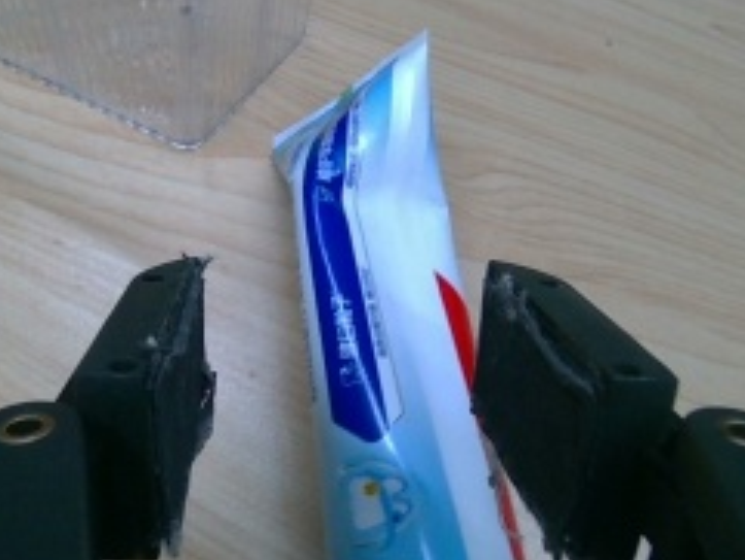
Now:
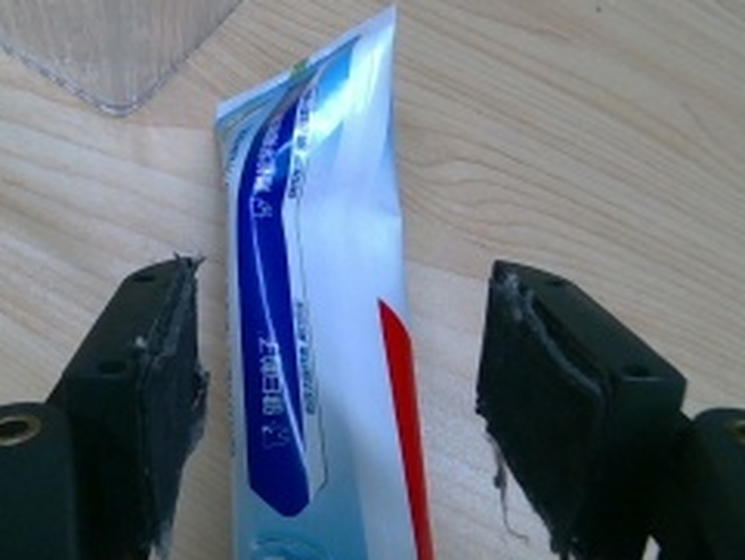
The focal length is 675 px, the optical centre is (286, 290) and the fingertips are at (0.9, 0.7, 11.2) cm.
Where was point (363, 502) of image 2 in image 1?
[438, 434]
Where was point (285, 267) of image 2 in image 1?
[349, 241]
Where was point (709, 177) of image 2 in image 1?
[734, 176]
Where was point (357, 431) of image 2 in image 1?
[426, 375]
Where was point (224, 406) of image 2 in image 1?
[303, 359]
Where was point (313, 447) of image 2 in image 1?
[388, 385]
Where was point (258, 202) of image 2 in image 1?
[321, 190]
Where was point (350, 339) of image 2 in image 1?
[412, 301]
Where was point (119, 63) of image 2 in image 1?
[186, 107]
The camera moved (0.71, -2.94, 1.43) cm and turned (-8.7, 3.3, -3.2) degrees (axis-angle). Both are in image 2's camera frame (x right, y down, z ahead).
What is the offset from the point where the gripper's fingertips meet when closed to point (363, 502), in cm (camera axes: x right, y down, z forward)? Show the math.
Same point in image 1: (438, 434)
Lens distortion: small
With the camera's turn undone = (438, 434) rotated by (8.7, -3.3, 3.2) degrees = (390, 335)
Parallax in y = 335 - 502 = -167 px
Pixels from centre = 335 - 290 = 45 px
Depth = (focal length * move down - pixels from centre * move ahead) / parallax = (675 * (-2.94) - 45 * 1.43) / (-167) = (-1984.5 - 64.35) / (-167) = -2048.85 / (-167) = 12.3 cm
Right of the camera = (x - centre x) * depth / focal length = (363 - 286) * 12.3 / 675 = 1.4 cm
Down from the camera = (y - centre y) * depth / focal length = (502 - 290) * 12.3 / 675 = 3.9 cm
Offset = (right, down, depth) - fingertips = (1.4, 3.9, 12.3) - (0.9, 0.7, 11.2) = (0.5, 3.2, 1.1) cm
If I closed now, would that point be between the fingertips? no
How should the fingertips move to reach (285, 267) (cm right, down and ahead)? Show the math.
Same point in image 1: (349, 241)
Lens distortion: small
With the camera's turn undone = (349, 241) rotated by (8.7, -3.3, 3.2) degrees = (316, 139)
Parallax in y = 139 - 267 = -128 px
Pixels from centre = 139 - 290 = -151 px
Depth = (focal length * move down - pixels from centre * move ahead) / parallax = (675 * (-2.94) - (-151) * 1.43) / (-128) = (-1984.5 - (-215.93)) / (-128) = -1768.57 / (-128) = 13.8 cm
Right of the camera = (x - centre x) * depth / focal length = (285 - 286) * 13.8 / 675 = 0.0 cm
Down from the camera = (y - centre y) * depth / focal length = (267 - 290) * 13.8 / 675 = -0.5 cm
Offset = (right, down, depth) - fingertips = (0.0, -0.5, 13.8) - (0.9, 0.7, 11.2) = (-0.9, -1.2, 2.6) cm
If I closed now, would that point be between the fingertips? no
